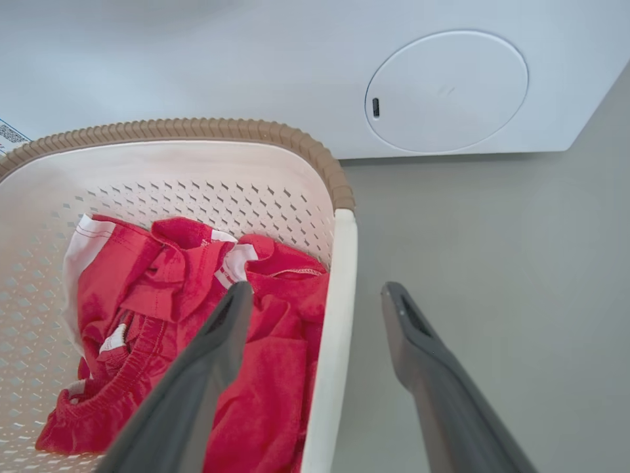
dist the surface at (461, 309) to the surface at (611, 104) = 198 mm.
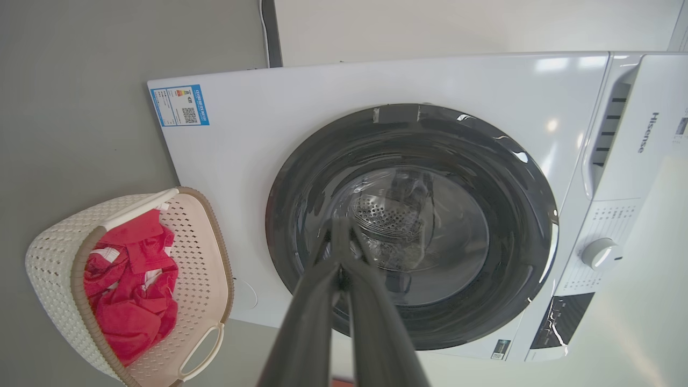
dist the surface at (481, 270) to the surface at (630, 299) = 413 mm.
